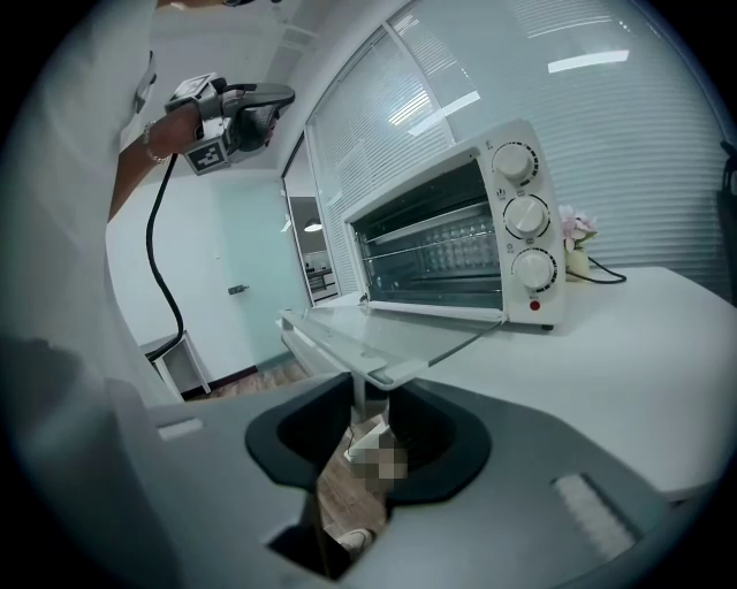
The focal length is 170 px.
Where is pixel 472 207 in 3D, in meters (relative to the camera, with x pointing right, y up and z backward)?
(0.152, 0.124, -0.228)

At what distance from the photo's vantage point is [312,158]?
4.261 ft

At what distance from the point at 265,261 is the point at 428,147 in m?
2.044

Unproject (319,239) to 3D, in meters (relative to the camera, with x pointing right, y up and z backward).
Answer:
(-0.891, 0.827, -2.772)

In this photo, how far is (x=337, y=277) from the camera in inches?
56.71

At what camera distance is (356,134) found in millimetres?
869

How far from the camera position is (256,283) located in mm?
1841

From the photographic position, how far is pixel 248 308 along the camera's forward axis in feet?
5.852

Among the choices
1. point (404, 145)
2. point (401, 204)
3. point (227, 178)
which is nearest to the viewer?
point (401, 204)

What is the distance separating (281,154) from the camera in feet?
5.784

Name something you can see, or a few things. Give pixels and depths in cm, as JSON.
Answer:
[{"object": "oven", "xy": [460, 236], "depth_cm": 36.3}]

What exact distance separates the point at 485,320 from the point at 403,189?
25.7 cm

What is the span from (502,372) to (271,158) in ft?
10.047

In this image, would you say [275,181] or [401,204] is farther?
[275,181]

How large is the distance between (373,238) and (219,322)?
7.191 feet

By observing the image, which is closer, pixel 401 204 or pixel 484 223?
pixel 484 223

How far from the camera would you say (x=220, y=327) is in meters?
1.614

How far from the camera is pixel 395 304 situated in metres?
0.389
